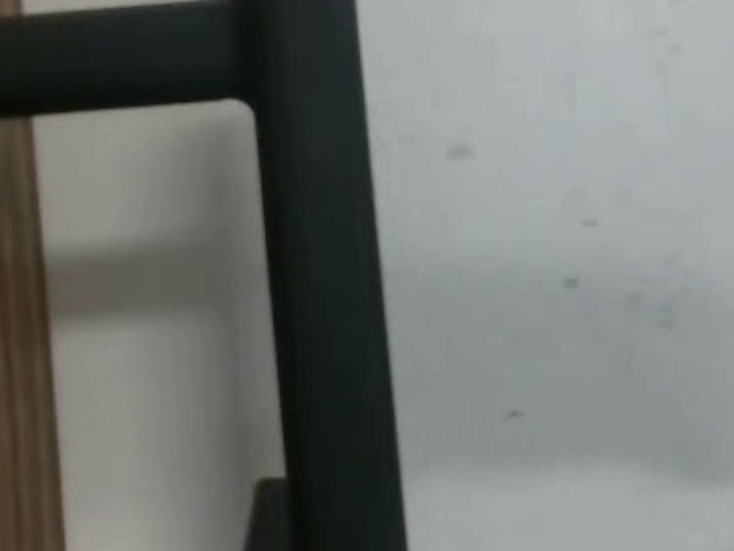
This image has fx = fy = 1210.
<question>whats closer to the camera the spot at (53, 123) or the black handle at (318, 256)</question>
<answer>The black handle at (318, 256).</answer>
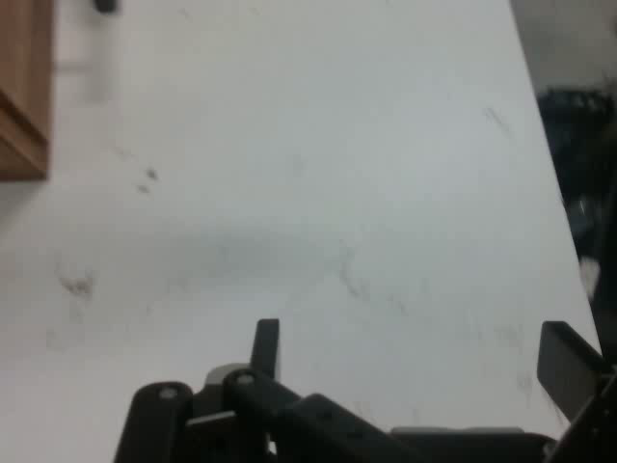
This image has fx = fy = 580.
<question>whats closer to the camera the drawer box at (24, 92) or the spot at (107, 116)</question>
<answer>The drawer box at (24, 92).</answer>
